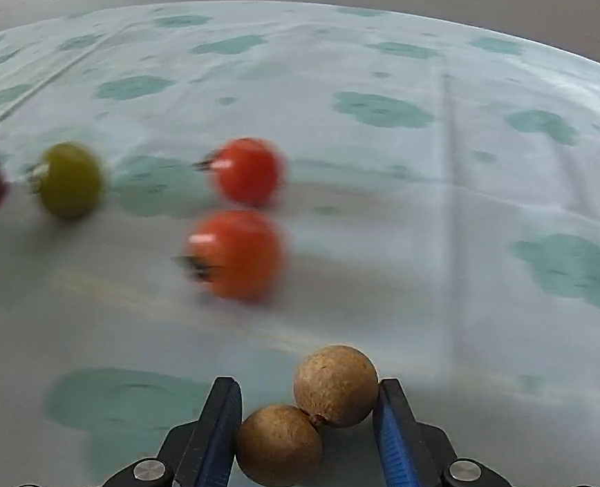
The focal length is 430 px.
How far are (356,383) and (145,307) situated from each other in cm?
8.7

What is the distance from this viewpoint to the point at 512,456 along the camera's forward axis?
110mm

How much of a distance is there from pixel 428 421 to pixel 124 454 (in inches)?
3.79

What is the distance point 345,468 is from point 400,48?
1.148ft

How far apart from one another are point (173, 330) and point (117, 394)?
1.22 inches

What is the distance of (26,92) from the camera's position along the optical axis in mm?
316

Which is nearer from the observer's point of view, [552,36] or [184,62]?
[184,62]

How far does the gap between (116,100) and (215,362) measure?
9.12 inches

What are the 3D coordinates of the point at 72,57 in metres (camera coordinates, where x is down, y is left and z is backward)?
(-0.199, 0.236, -0.369)

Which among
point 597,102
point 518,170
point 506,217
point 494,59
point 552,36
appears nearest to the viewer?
point 506,217

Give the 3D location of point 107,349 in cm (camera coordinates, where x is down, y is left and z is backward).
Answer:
(3.7, 7.0, -13.9)

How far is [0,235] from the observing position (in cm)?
18.2

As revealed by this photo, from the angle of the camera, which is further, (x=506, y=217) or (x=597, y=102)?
(x=597, y=102)

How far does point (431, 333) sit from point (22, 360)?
6.06 inches

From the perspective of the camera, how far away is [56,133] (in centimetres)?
25.3

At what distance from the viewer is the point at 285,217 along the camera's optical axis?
187 millimetres

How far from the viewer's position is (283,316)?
0.493 feet

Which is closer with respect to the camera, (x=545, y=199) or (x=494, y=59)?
(x=545, y=199)

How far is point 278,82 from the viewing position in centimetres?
28.8

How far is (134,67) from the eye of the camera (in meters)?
0.329

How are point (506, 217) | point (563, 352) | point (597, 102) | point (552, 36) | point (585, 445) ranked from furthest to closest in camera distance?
1. point (552, 36)
2. point (597, 102)
3. point (506, 217)
4. point (563, 352)
5. point (585, 445)

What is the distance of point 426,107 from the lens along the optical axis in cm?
26.7

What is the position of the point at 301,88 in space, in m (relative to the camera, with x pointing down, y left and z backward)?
(-0.108, -0.001, -0.281)
